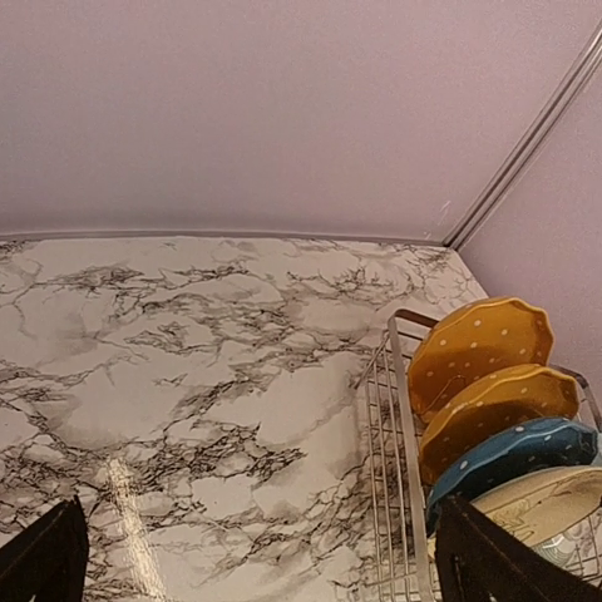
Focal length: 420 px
(1) Is the blue plate @ x=539, y=444 less than 600 millimeters from where the fingers end?
Solution: yes
(2) Estimate the distance from the fingertips to the yellow dotted plate @ x=519, y=394. Give it in millimetres.
Solution: 370
